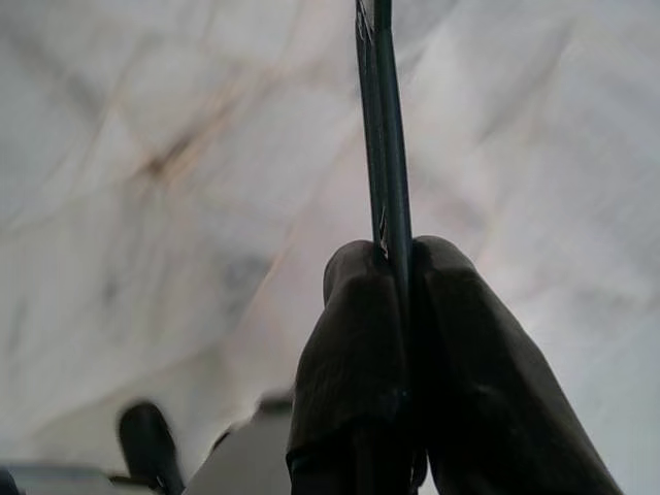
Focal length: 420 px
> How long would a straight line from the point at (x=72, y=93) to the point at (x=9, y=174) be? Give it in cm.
roughly 20.0 centimeters
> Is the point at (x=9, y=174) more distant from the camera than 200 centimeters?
no
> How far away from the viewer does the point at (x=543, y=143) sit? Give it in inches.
roughly 25.8 inches
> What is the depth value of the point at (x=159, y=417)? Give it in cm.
roughly 57.7 centimeters
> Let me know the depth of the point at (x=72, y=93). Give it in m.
roughly 0.819 meters
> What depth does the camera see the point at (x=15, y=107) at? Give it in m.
roughly 0.838 meters
